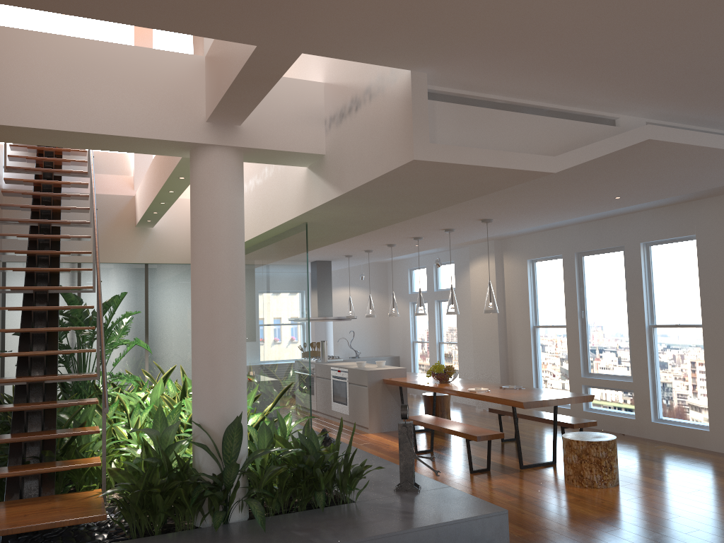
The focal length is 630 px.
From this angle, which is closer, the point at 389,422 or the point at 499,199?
the point at 499,199

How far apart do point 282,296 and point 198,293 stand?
1.62 meters

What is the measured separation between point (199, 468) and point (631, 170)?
3560 mm

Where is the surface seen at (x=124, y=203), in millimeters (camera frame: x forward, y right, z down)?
(7566, -2871, -815)

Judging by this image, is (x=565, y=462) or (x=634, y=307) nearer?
(x=565, y=462)

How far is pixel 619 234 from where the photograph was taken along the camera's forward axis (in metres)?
7.85

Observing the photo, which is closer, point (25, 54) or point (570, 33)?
point (570, 33)

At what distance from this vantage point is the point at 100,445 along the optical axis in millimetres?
4310

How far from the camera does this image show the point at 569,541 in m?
4.17

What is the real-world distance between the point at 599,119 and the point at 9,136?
3403 mm

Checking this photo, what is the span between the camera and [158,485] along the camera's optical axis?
134 inches

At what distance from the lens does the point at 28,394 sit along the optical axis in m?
4.30

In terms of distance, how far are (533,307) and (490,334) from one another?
94 cm

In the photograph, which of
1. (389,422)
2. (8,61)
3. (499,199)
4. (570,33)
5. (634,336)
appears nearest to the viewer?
(570,33)

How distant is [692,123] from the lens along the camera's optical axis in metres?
4.04

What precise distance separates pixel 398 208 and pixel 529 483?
9.62 ft

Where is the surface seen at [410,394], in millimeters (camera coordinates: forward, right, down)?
(12390, 957, 2438)

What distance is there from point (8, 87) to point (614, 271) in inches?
276

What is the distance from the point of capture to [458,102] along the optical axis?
11.0ft

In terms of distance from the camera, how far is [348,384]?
8.93 m

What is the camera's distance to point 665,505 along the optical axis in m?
4.88

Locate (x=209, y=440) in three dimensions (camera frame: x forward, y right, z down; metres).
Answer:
(3.63, -0.88, 0.98)

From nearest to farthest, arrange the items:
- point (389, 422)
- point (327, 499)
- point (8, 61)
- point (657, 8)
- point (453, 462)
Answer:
point (657, 8)
point (8, 61)
point (327, 499)
point (453, 462)
point (389, 422)
